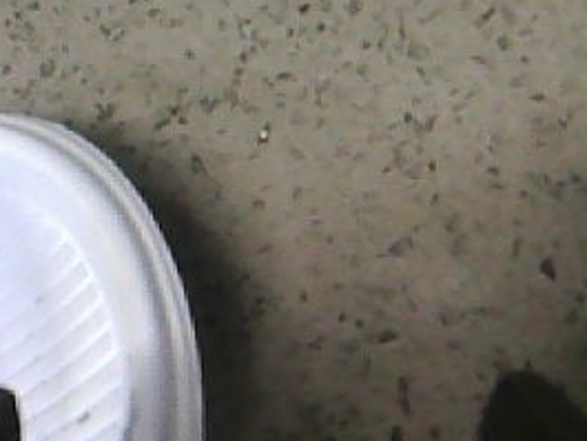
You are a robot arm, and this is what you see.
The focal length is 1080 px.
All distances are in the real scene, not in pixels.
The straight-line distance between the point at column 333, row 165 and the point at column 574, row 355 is 0.050 m.
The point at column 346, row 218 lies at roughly 0.178 m from the camera.
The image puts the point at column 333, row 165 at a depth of 0.182 m.
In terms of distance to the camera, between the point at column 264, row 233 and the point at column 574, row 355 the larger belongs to the point at column 264, row 233.
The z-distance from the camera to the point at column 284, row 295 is 0.177 m.
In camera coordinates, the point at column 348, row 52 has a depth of 0.187 m.
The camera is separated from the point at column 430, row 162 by 0.175 m.
